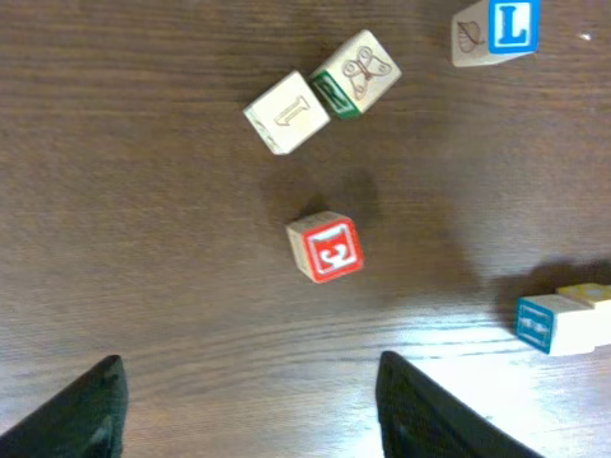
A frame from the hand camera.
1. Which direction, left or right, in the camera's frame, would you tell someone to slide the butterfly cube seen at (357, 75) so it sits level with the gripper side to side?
left
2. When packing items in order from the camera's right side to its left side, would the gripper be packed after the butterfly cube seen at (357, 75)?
yes
